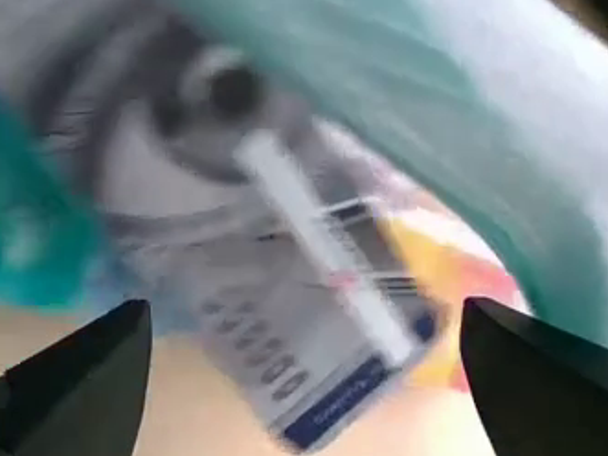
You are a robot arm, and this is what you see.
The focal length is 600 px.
Query: Can you tell how far the white box located at (292, 335) is from the camera? (in centimetres) A rough figure will do.
Result: Somewhere near 12 centimetres.
Query: Distance of the spot at (596, 392) from the lens? (in centimetres) A rough figure will do.
Result: The camera is 7 centimetres from the spot at (596, 392).
Query: What distance is the spot at (41, 455) from the camera at? (in centimetres) A rough figure will do.
Result: 6 centimetres.
Query: camera to the spot at (129, 320) distance pls
(in centimetres) A rough figure will do.
Result: That's 9 centimetres.
